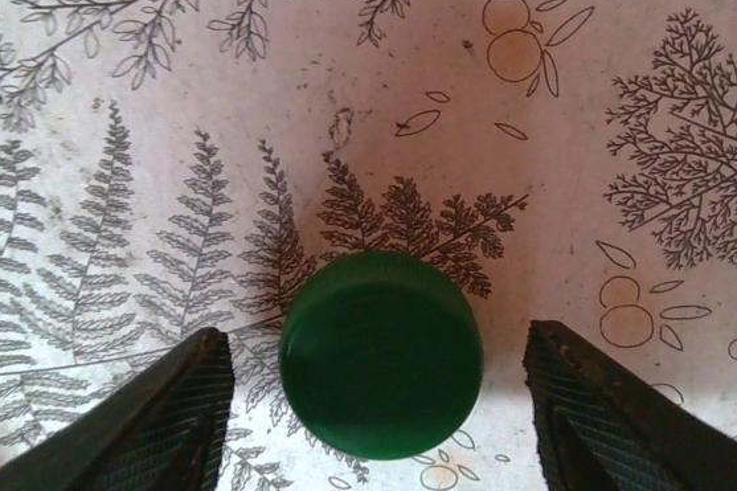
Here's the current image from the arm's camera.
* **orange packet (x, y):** Not visible
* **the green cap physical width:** 37 mm
